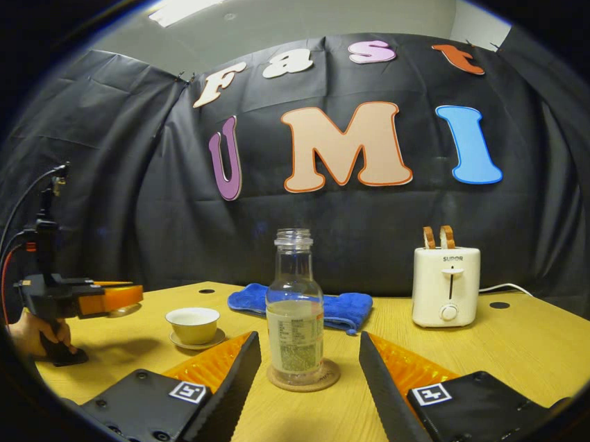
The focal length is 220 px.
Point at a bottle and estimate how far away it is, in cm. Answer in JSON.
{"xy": [293, 298], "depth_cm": 23.8}
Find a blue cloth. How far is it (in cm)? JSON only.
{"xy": [346, 308], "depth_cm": 47.4}
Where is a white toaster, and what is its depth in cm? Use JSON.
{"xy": [447, 266], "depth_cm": 36.7}
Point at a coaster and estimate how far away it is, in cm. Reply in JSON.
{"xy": [330, 368], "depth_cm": 27.9}
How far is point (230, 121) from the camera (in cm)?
70.1
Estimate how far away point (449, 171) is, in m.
0.56
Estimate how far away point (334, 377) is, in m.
0.26
